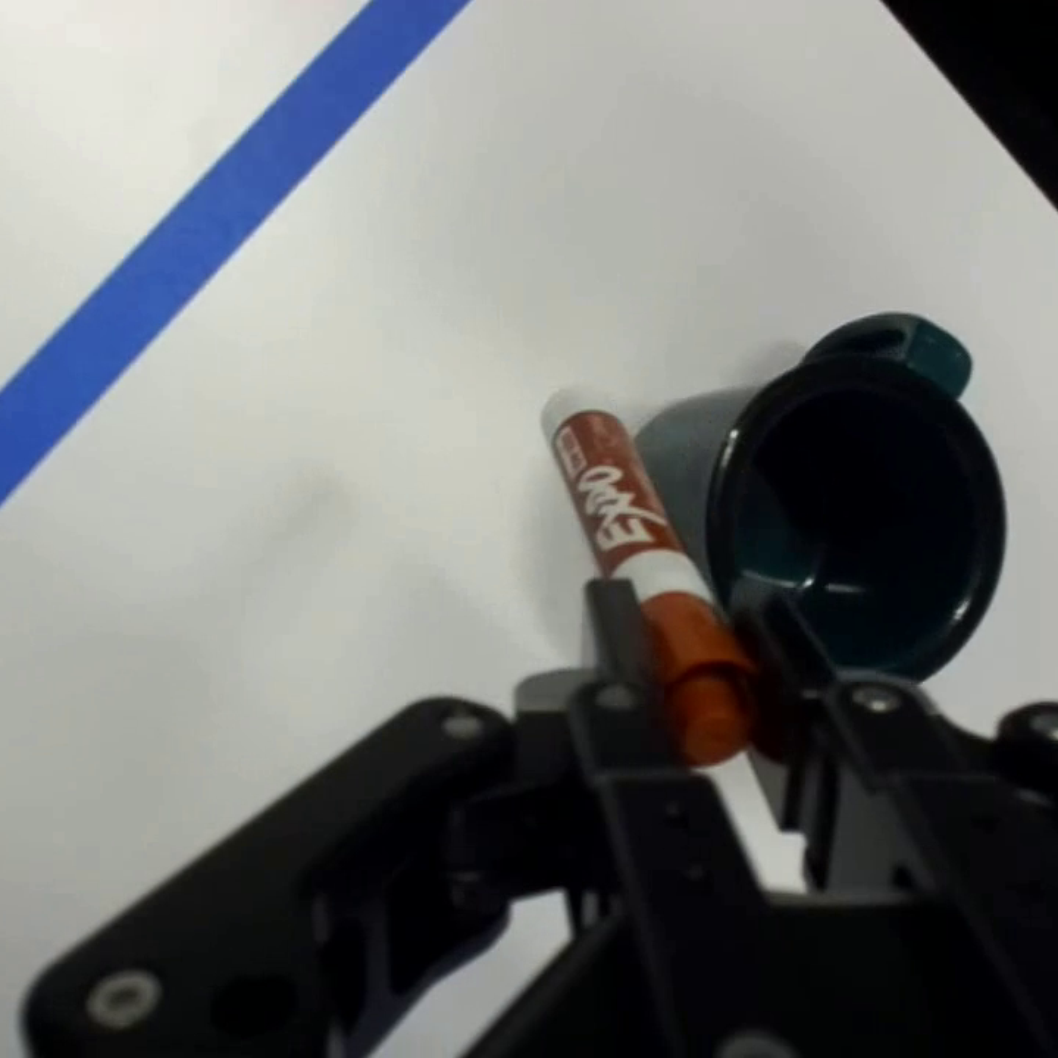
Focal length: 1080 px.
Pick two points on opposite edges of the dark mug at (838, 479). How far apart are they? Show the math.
True span ≈ 9.9 cm
Endpoints: (789, 372), (928, 675)
Span in pixels = sqrt((928 - 789)^2 + (675 - 372)^2) = 333 px
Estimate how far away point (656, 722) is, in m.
0.123
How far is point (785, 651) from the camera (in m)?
0.143
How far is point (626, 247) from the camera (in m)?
0.393
